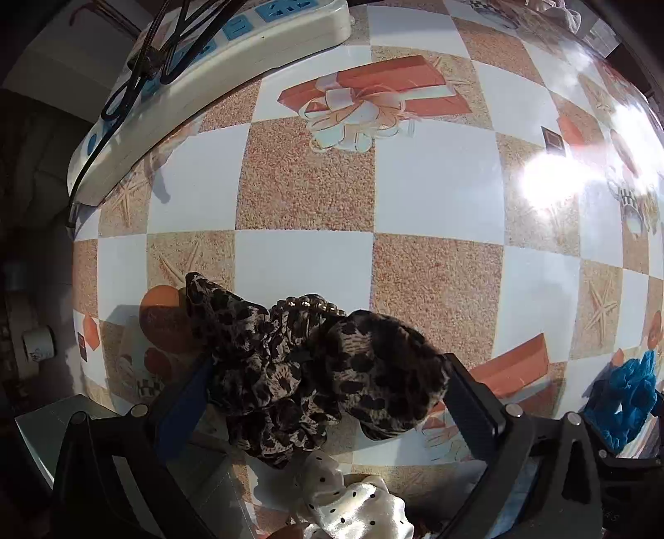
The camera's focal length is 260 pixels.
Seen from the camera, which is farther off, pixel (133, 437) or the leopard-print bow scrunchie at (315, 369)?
The leopard-print bow scrunchie at (315, 369) is the farther one.
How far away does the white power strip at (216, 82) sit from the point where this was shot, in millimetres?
Looks like 101 millimetres.
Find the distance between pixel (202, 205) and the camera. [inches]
Looks like 4.7 inches.
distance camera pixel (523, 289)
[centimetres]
Its depth is about 10.0 centimetres.
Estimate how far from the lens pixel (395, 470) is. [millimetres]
About 113 millimetres from the camera.
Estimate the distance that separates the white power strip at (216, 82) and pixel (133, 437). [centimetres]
approx 16.7 centimetres
